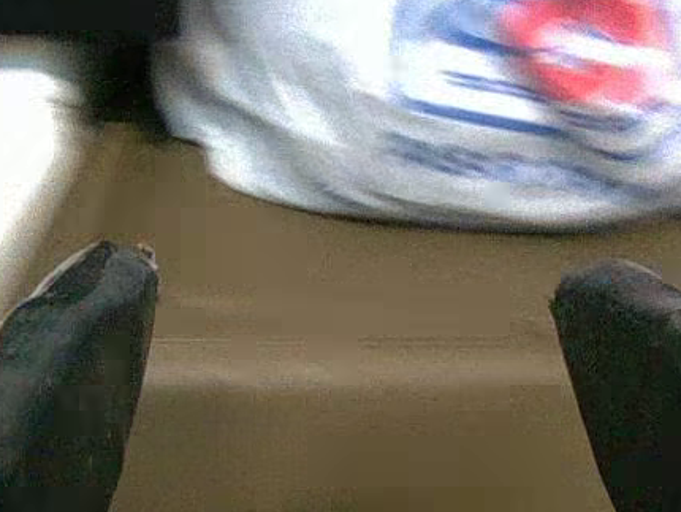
1. Depth-wise, which is further back, point <474, 56> or point <320, 387>?
point <474, 56>
2. Can you tell how far the bag at <513, 54> is from the camera? Measure in cm.
Around 28.5 centimeters.
3. Ranking point <315, 152> and point <57, 393> by distance from the camera, which comes out farther?
Point <315, 152> is more distant.
4. In this picture, how far from the camera is point <623, 246>? Measure in cm.
Its depth is about 31.5 centimeters.
5. Estimate how far point <57, 393> lies from the bag at <513, 54> in the physical scene. Measure in cm.
Roughly 26.6 centimeters.
6. Can you tell how far point <282, 80> is from the camera? Measure in cm.
Close to 30.2 centimeters.
7. How much distance separates the camera from point <279, 73>? Measure in cm.
Looks like 30.2 centimeters.
